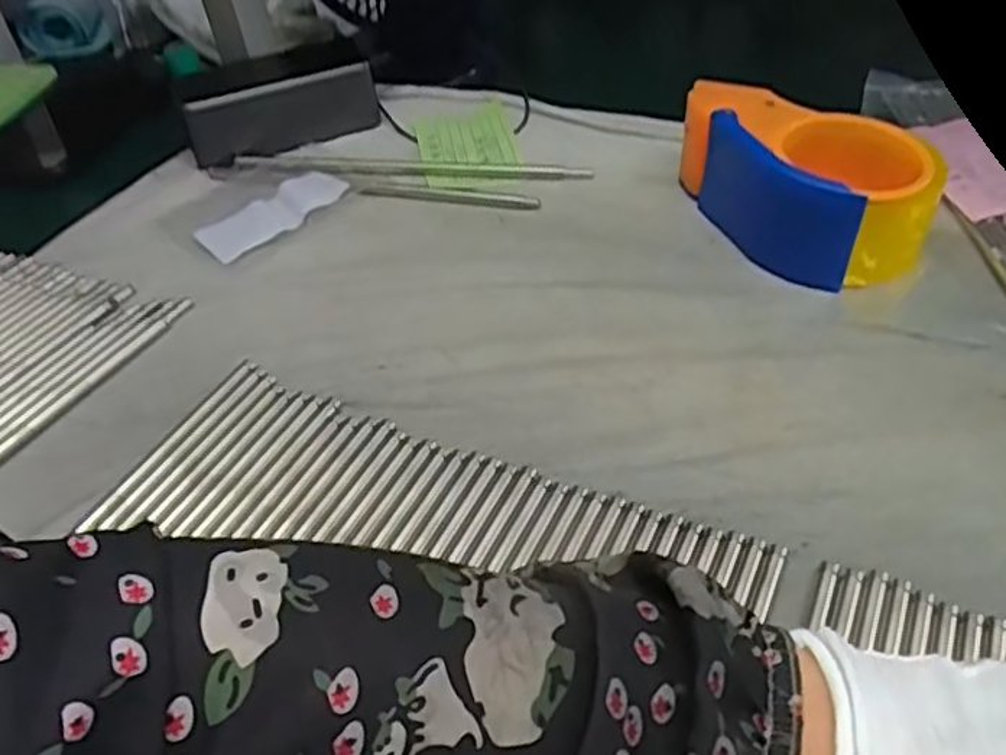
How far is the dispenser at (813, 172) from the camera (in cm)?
46.1
